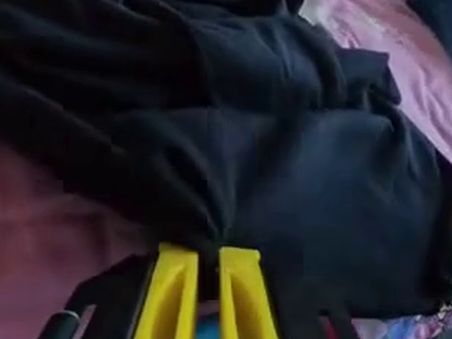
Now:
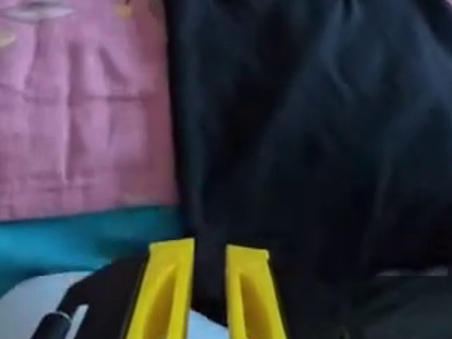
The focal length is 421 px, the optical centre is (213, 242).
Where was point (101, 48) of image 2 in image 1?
out of view
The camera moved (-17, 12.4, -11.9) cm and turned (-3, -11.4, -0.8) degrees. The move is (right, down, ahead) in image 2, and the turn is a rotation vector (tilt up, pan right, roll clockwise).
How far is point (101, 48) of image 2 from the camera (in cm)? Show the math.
Match in image 1: out of view, so can't triangulate
Estimated depth ≈ 40.1 cm
